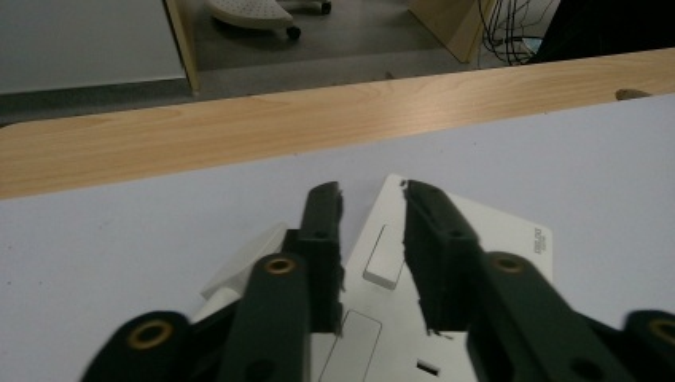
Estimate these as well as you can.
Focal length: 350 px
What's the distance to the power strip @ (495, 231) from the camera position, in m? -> It's about 0.162 m away.
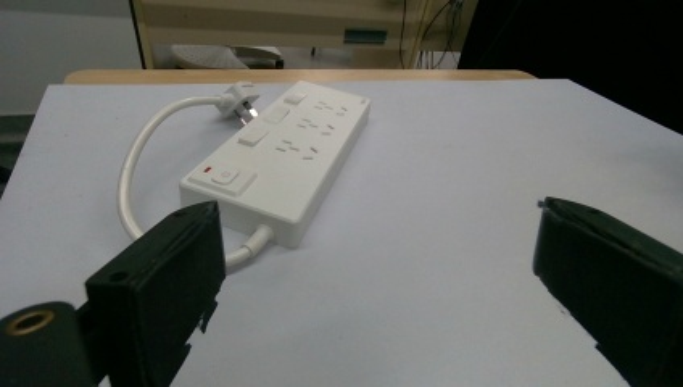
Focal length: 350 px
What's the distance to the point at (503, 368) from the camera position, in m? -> It's about 0.188 m away.
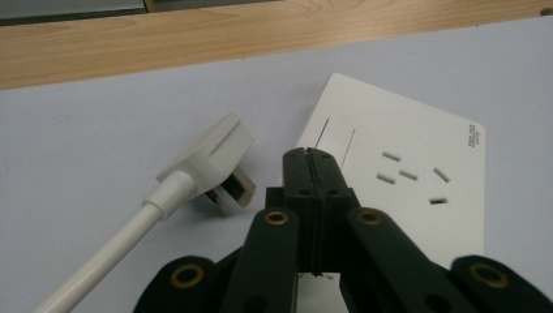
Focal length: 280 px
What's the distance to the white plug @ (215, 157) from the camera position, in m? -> It's about 0.108 m away.
